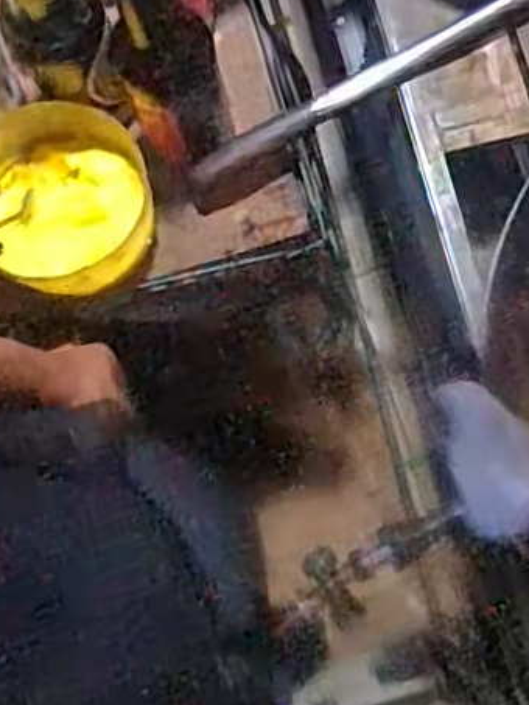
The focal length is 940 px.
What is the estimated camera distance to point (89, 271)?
69.3 centimetres

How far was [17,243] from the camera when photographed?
74.5cm

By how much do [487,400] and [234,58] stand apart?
382 millimetres

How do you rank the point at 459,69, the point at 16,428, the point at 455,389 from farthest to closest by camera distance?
1. the point at 459,69
2. the point at 16,428
3. the point at 455,389

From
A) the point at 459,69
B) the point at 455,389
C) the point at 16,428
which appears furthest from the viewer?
the point at 459,69

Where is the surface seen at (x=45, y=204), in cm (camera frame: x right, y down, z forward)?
(-17.7, -12.1, 76.6)

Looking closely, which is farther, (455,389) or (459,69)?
(459,69)

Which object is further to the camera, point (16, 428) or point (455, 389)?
point (16, 428)

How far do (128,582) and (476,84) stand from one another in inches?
18.05

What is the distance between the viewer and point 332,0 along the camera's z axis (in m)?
0.940

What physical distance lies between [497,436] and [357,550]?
0.895 feet

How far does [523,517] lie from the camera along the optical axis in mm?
554

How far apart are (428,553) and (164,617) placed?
24.2cm

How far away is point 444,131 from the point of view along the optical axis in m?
0.720

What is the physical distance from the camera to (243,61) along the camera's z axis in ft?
2.550

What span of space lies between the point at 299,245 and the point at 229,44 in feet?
0.610

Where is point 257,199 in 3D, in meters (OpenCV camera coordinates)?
(-0.006, -0.125, 0.760)

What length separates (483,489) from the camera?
1.838 feet

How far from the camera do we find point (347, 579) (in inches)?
31.40

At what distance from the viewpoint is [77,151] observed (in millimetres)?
755

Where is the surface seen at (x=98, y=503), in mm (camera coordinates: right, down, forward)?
(-114, 103, 671)

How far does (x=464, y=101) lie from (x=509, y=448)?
0.306 m

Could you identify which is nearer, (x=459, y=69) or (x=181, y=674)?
(x=181, y=674)
